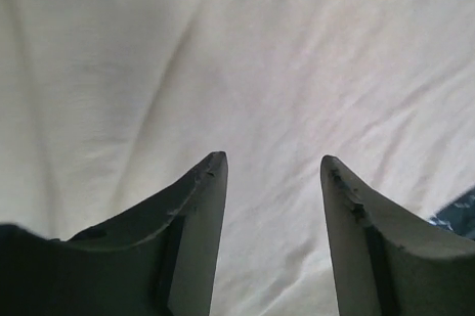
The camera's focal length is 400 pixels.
> The cloth at column 396, row 19: nearer than 20 centimetres to the end effector's fingertips?
yep
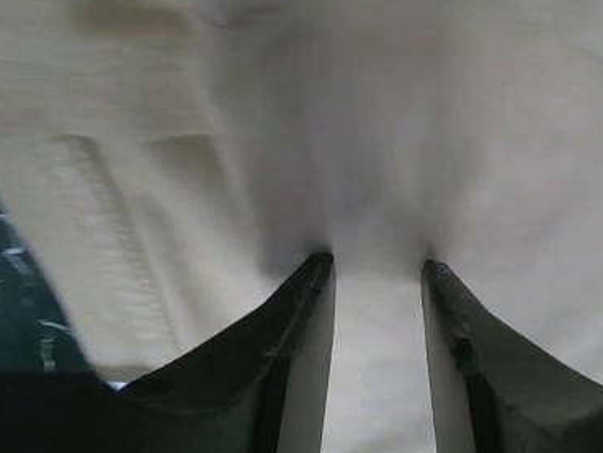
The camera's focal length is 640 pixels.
> The tan cloth at column 262, row 35: nearer than 8 centimetres to the end effector's fingertips?
yep
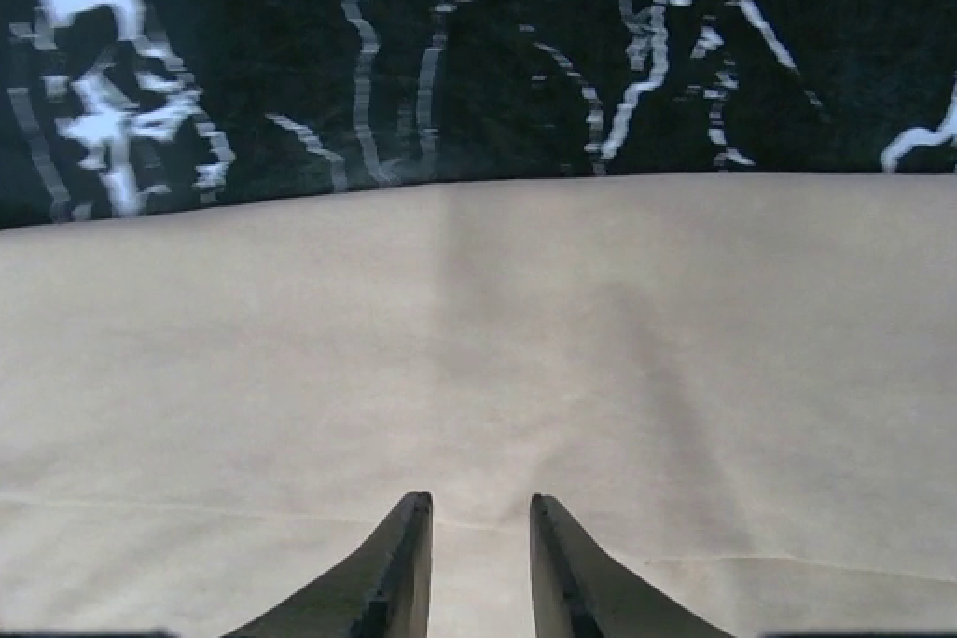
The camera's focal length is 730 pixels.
> The tan cloth at column 791, row 388: nearer than 20 centimetres to the end effector's fingertips?
yep
